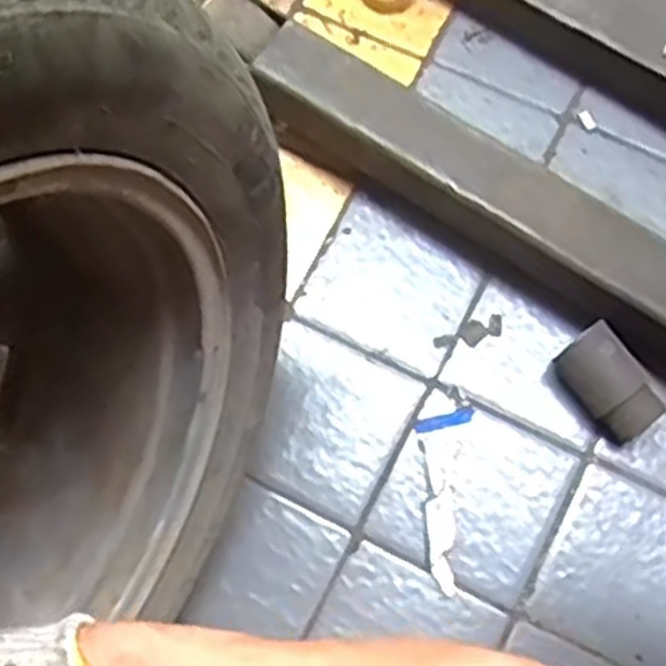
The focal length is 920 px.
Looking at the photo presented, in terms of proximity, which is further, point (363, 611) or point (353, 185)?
point (353, 185)

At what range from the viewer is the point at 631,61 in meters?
0.88

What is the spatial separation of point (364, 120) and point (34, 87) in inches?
19.57

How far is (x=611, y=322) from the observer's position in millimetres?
810

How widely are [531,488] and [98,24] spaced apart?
0.57 meters

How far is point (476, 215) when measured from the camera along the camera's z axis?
0.82m

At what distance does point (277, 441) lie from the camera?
0.84 m

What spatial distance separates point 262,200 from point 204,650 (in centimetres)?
27.7

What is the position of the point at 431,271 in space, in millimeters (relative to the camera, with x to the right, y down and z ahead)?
(96, -59, 889)

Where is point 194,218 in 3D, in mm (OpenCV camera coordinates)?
(-81, -67, 541)

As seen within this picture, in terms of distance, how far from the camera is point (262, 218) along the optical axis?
0.59 metres

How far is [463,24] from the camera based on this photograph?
96.9 cm

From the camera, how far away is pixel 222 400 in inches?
26.66

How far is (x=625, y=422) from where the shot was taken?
800 mm

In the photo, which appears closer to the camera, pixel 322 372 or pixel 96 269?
pixel 96 269

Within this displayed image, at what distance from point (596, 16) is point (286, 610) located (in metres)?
0.62

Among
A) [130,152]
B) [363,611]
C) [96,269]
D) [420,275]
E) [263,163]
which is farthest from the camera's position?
[420,275]

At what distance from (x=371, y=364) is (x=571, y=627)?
0.29 metres

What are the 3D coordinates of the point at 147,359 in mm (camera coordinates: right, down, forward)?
(-133, 19, 661)

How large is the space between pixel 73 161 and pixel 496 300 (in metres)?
0.53

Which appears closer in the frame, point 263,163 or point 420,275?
point 263,163

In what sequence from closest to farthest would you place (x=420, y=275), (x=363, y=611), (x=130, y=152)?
(x=130, y=152)
(x=363, y=611)
(x=420, y=275)

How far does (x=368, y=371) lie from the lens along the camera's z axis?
862 millimetres
